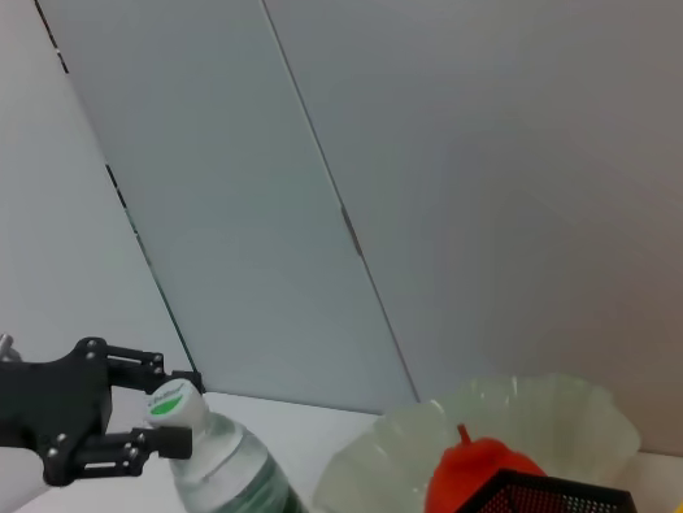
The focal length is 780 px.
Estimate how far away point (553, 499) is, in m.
0.371
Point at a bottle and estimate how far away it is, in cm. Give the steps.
Pixel: (231, 478)
Endpoints: (177, 488), (256, 438)
Apparent span = √((256 − 177)² + (488 − 438)²) = 93 px
True span ≈ 5.5 cm
Distance from the camera = focal length × true span ÷ apparent span = 780 × 5.5 ÷ 93 = 46.1 cm
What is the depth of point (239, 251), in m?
0.846
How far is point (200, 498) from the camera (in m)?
0.470
